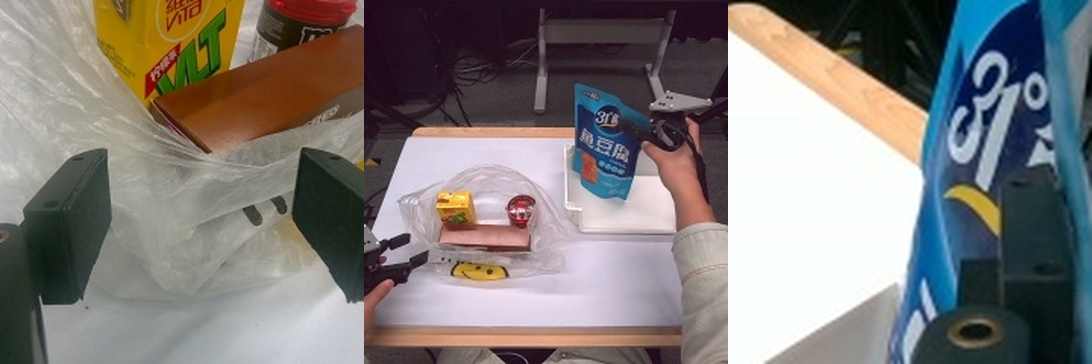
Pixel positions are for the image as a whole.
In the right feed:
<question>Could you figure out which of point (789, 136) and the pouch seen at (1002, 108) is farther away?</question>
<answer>Measured from the camera, the farther of point (789, 136) and the pouch seen at (1002, 108) is point (789, 136).</answer>
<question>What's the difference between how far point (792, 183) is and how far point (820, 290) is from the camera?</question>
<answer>The depth gap between point (820, 290) and the farther point (792, 183) is 67 mm.</answer>
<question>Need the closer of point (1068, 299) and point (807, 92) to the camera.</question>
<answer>Between point (1068, 299) and point (807, 92), the lens is nearest to point (1068, 299).</answer>
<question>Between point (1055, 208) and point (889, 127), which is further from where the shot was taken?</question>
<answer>Ranking point (889, 127) and point (1055, 208) by depth, the farther comes out as point (889, 127).</answer>
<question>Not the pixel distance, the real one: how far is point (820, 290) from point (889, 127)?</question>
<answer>The distance from point (820, 290) to point (889, 127) is 176 mm.</answer>
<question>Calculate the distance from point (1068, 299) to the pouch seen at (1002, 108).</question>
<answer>The straight-line distance between point (1068, 299) and the pouch seen at (1002, 108) is 63 mm.</answer>
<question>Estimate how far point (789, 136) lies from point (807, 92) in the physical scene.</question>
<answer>Point (807, 92) and point (789, 136) sit about 54 mm from each other.</answer>
